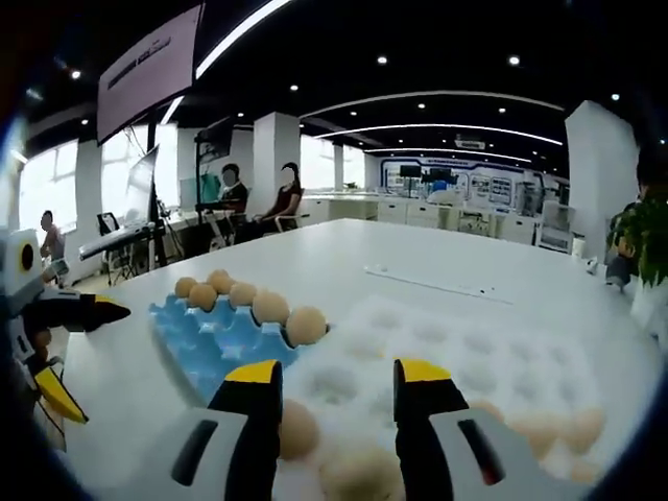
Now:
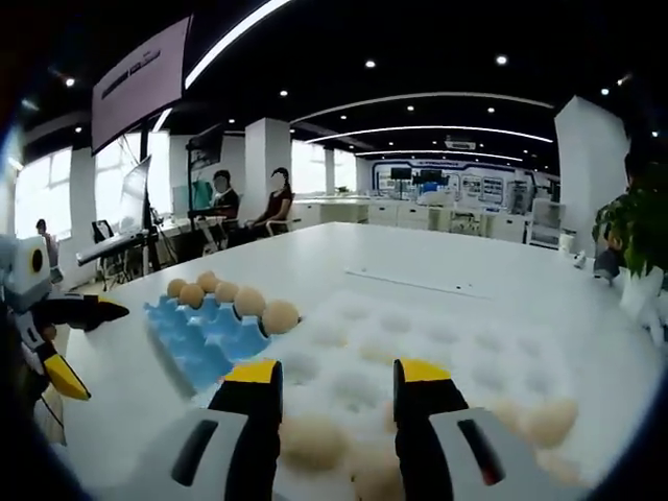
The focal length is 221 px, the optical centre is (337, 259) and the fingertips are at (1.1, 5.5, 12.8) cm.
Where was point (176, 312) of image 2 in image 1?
[186, 316]
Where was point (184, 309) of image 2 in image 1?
[194, 313]
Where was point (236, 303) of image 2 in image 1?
[254, 307]
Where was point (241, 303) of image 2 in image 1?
[260, 307]
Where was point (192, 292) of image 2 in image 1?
[203, 293]
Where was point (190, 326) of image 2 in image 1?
[202, 333]
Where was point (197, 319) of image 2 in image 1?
[211, 326]
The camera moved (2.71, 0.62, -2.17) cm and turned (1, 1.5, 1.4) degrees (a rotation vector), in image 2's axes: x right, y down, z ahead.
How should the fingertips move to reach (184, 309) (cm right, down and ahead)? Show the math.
Same point in image 1: (194, 313)
Lens distortion: too large to triangulate
Estimated depth ≈ 23.2 cm
Right of the camera ≈ -20.0 cm
Down from the camera ≈ 6.6 cm
Offset = (right, down, depth) - fingertips = (-20.0, 6.6, 23.2) - (1.1, 5.5, 12.8) = (-21.1, 1.1, 10.4) cm
Would the fingertips close on that exact spot? no
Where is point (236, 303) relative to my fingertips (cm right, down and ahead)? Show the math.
Same point in image 1: (254, 307)
Lens distortion: too large to triangulate
Estimated depth ≈ 25.0 cm
Right of the camera ≈ -12.5 cm
Down from the camera ≈ 5.5 cm
Offset = (right, down, depth) - fingertips = (-12.5, 5.5, 25.0) - (1.1, 5.5, 12.8) = (-13.6, 0.0, 12.2) cm
Would the fingertips close on that exact spot? no
